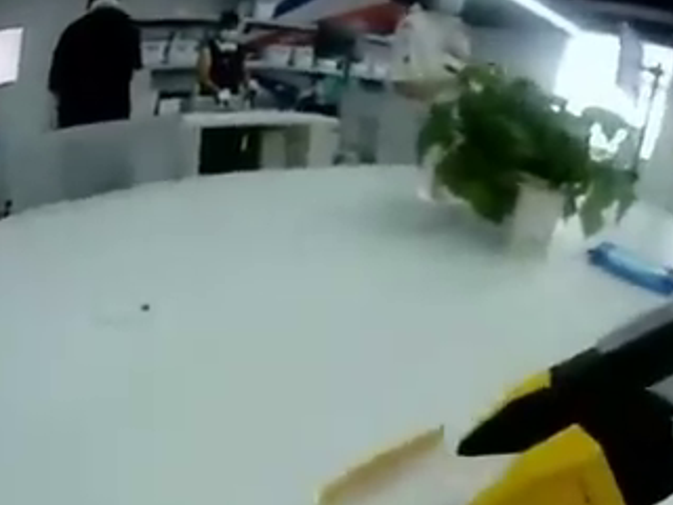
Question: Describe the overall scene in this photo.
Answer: A blurry indoor view looks across a large white table with a leafy plant and a blue object on its right side. Black and yellow gripper parts reach in from the lower right. In the background, people stand near a counter and shelves.

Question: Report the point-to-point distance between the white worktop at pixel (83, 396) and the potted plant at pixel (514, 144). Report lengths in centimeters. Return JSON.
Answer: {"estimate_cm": 61.7}

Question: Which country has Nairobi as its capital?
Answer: Kenya

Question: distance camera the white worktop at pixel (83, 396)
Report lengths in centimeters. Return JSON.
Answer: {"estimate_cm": 30.4}

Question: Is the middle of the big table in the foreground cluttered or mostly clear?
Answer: It is mostly clear.

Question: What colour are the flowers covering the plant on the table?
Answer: No flowers are visible, just green leaves.

